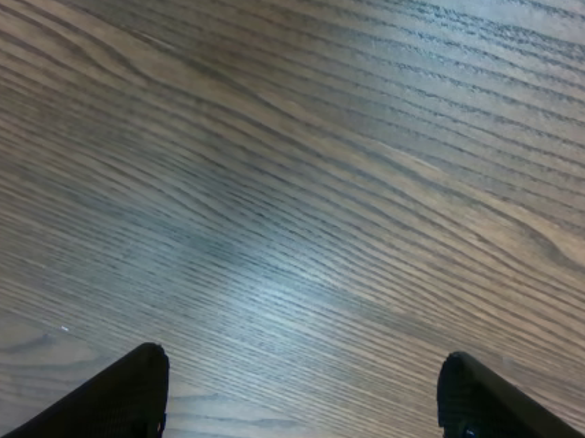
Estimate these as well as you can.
Q1. How much farther into the scene does the surface at (34, 263) lie than the surface at (414, 133) (inches)?
A1. 1.5 inches

Q2. Looking at this photo, what's the depth of the surface at (478, 78) (inches)?
A2. 6.6 inches

Q3. Is the separation between the surface at (341, 137) and the camera under 4 inches?
A3. nope

Q4. Looking at this photo, what's the depth of the surface at (473, 77) (inches)?
A4. 6.6 inches

Q5. Using depth, how far is the surface at (34, 263) from the surface at (473, 77) (inches)?
A5. 8.4 inches

Q6. Can you estimate how far the surface at (414, 133) is from the surface at (341, 137) (inches)?
A6. 1.2 inches

